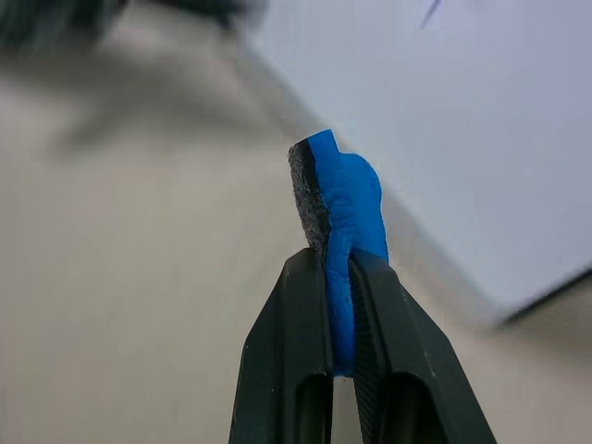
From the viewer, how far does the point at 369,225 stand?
0.095m

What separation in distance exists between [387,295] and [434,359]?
0.014 m

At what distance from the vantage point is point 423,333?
0.066m

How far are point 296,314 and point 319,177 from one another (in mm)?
42

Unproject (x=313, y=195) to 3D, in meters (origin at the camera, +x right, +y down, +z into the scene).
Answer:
(0.006, -0.007, 0.098)

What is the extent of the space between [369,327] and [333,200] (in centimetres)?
3.8

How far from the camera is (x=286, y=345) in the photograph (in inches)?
2.50

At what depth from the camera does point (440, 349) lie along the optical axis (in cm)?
6.4

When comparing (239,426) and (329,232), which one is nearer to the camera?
(239,426)

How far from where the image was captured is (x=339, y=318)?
7.6 cm

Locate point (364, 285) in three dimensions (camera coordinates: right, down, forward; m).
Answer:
(0.015, 0.013, 0.073)

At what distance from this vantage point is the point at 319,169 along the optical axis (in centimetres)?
9.9

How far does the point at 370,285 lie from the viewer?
72mm

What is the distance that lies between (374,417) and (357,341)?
14mm

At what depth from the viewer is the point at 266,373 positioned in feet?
0.203

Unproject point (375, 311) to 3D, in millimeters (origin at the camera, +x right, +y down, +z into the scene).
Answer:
(16, 17, 68)

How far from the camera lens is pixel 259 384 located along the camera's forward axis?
0.061m
